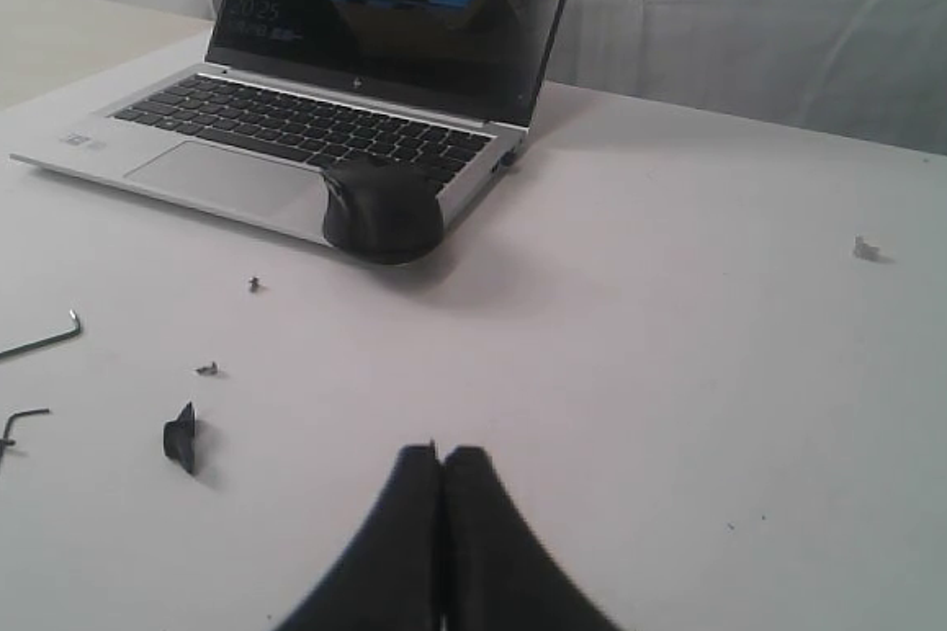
Q: How far should the jaws open to grab the mouse at column 381, row 211?
(a) 0.065 m (b) 0.103 m
A: (a) 0.065 m
Q: Estimate the distance from the camera to the laptop at column 354, row 80.
(a) 0.647 m (b) 1.033 m
A: (a) 0.647 m
